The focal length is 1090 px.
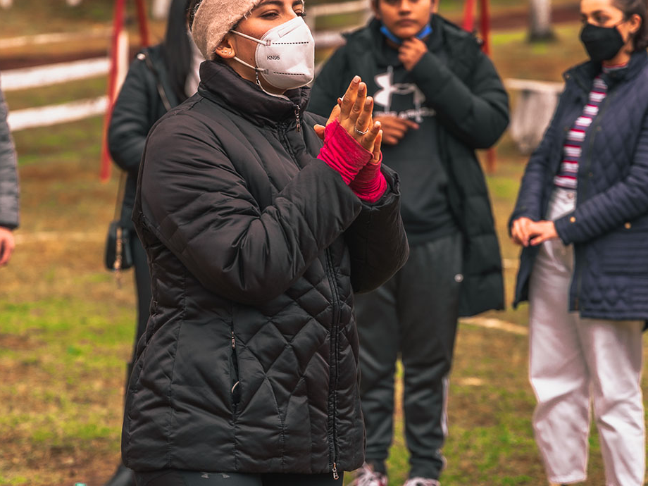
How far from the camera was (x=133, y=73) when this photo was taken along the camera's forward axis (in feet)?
16.0

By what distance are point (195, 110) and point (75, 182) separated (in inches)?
448

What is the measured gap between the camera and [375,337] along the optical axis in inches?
193

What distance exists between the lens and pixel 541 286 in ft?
15.5

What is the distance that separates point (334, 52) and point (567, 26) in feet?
66.1

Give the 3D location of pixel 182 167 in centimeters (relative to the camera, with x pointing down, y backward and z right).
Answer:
(-18, -254, -33)

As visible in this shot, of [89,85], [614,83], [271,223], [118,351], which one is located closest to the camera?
[271,223]

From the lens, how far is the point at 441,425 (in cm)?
495

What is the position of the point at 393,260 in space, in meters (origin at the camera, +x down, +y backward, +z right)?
(0.05, -2.87, 0.18)

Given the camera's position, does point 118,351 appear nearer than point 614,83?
No

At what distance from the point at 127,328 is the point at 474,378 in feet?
8.42

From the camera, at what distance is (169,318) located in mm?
2632

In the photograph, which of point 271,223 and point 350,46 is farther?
point 350,46

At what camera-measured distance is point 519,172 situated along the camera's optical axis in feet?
45.2

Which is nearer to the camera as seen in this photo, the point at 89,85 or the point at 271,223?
the point at 271,223

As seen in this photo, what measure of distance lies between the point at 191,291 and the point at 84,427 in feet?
11.4

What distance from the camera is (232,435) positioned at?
2556 millimetres

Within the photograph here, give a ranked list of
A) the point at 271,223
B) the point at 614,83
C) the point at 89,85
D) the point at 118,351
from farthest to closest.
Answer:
the point at 89,85 → the point at 118,351 → the point at 614,83 → the point at 271,223

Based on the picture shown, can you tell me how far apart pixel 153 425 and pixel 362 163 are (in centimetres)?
80

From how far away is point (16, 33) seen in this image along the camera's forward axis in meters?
23.1

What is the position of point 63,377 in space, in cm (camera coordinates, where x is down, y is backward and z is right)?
(83, -667, -160)

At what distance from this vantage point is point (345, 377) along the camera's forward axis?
2746 mm

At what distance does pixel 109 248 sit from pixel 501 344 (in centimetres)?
354
